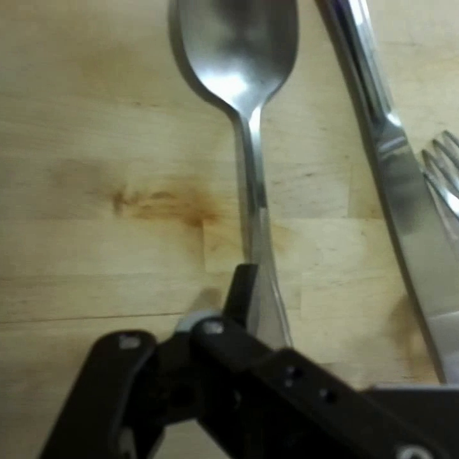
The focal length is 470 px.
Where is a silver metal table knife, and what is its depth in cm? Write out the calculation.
Location: (428, 263)
Edge pixels: (380, 196), (423, 182)
Span in pixels = √((423 - 380)² + (196 - 182)²) = 45 px
Actual span ≈ 1.9 cm
Distance = focal length · actual span / span in pixels = 470 · 1.9 / 45 = 19.8 cm
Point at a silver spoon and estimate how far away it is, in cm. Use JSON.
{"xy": [236, 40], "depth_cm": 16.8}
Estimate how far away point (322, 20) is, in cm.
17.6
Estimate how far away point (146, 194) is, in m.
0.186
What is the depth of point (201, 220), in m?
0.192
